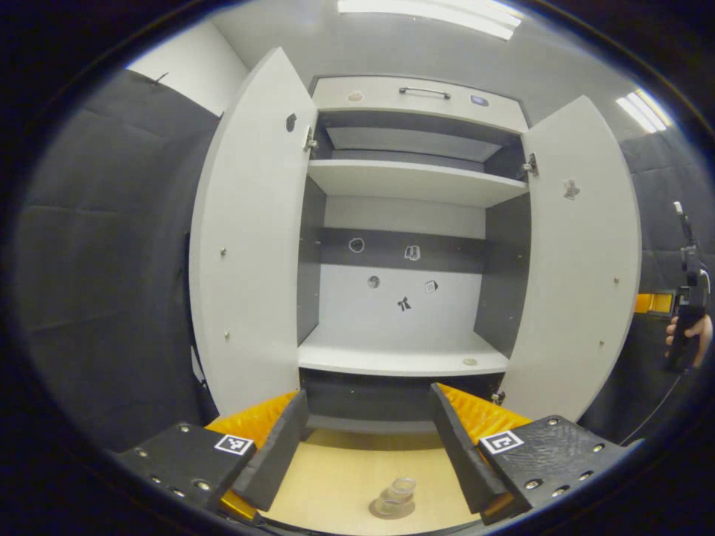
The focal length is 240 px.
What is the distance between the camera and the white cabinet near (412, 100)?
Roughly 0.399 m.
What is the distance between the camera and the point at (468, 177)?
Roughly 0.441 m.
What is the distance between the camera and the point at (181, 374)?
Roughly 0.727 m.
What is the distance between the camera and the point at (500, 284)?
Roughly 0.538 m.
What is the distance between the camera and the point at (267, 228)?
Roughly 0.312 m.
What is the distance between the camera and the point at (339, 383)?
Roughly 0.649 m.
